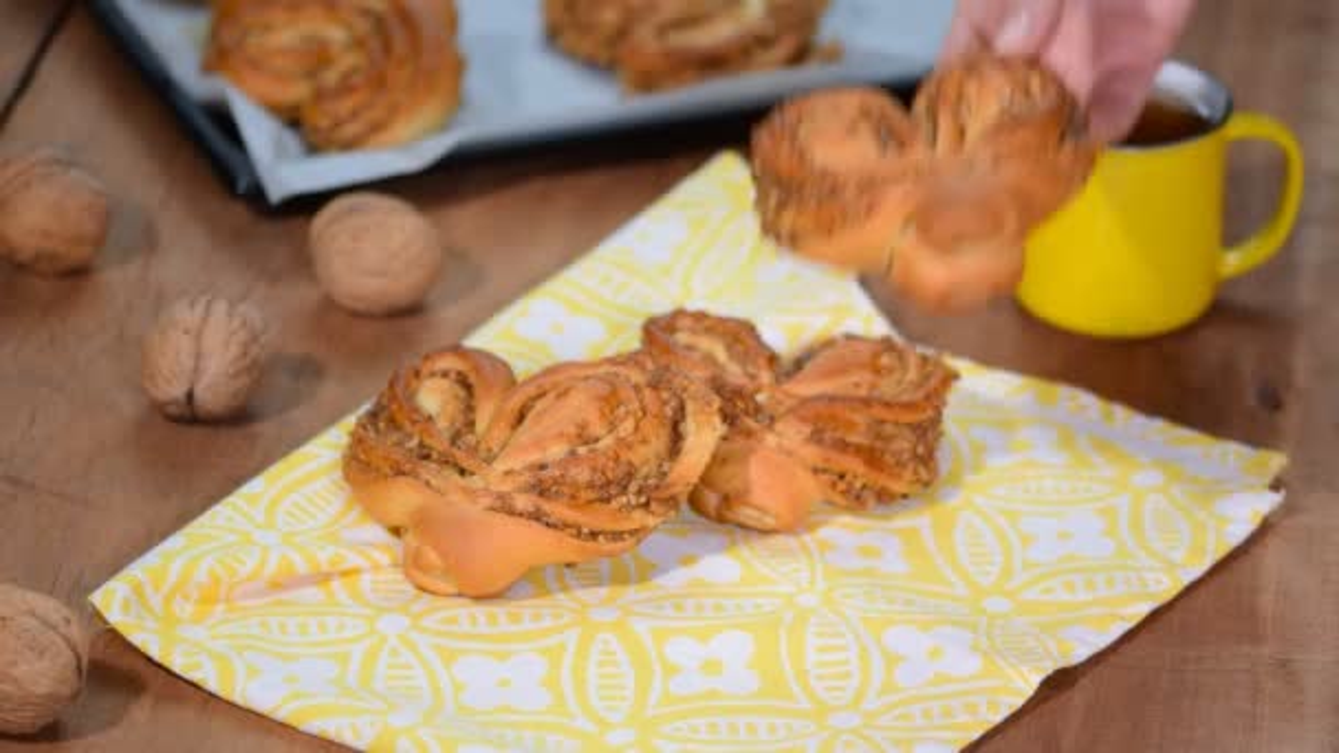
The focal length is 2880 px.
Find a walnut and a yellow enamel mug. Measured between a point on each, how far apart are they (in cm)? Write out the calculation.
Walnut: at (375, 254), depth ≈ 87.1 cm
Yellow enamel mug: at (1155, 223), depth ≈ 86.4 cm
Offset in the image plane ≈ 23.5 cm
Depth offset = 87.1 - 86.4 = 0.7 cm
Straight-line distance = sqrt(offset in the image plane^2 + depth offset^2) = sqrt(23.5^2 + 0.7^2) = 23.5 cm
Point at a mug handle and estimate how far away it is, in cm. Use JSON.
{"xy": [1287, 203], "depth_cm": 89.2}
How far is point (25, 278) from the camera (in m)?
0.896
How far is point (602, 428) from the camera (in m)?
0.766
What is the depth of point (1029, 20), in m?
0.751
